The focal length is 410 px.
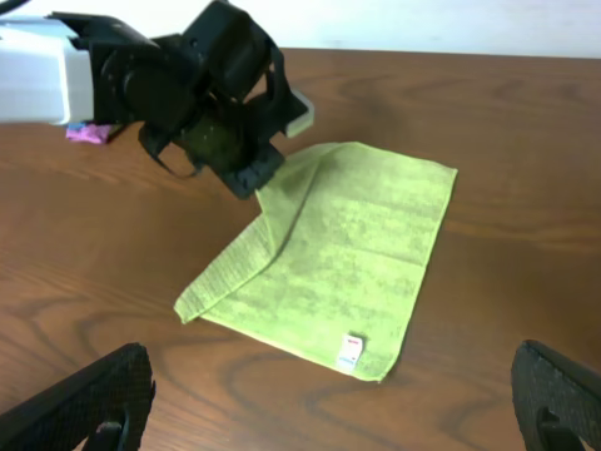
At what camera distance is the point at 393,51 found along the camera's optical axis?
689 mm

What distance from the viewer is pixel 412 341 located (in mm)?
425

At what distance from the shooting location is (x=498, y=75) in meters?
0.608

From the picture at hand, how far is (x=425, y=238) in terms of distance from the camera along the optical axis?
48.4 centimetres

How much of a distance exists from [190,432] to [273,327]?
0.442ft

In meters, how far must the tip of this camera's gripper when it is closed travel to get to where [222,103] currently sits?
0.322

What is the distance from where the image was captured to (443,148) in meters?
0.554

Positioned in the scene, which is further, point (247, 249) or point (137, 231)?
point (137, 231)

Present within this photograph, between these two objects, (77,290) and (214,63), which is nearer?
(214,63)

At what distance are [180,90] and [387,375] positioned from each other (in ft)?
1.080

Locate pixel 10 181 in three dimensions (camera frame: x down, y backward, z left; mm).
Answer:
(-75, -709, 486)

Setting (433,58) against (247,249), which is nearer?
(247,249)

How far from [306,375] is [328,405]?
39 millimetres

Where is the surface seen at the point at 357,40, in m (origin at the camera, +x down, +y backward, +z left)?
(-0.331, -0.719, -0.103)

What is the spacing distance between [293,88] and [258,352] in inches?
17.40

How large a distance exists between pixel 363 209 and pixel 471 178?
5.81 inches

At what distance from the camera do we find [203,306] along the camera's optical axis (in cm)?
49.9

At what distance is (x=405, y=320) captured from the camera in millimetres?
437

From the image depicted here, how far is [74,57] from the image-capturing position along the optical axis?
26.1cm

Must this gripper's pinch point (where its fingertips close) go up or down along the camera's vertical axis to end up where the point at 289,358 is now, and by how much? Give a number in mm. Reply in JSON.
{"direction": "down", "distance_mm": 111}

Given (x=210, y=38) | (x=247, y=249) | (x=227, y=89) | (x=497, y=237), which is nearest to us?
(x=210, y=38)

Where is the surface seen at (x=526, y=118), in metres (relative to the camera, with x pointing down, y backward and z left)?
(-0.151, -0.552, -0.320)

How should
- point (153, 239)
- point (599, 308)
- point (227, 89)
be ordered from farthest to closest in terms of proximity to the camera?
1. point (153, 239)
2. point (599, 308)
3. point (227, 89)

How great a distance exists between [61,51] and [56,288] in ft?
1.335

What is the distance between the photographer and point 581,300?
40.9 centimetres

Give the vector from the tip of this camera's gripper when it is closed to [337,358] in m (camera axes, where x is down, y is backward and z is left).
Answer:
(0.107, -0.336, -0.034)

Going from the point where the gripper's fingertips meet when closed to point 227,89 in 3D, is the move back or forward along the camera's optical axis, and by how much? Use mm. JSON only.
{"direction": "forward", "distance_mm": 261}
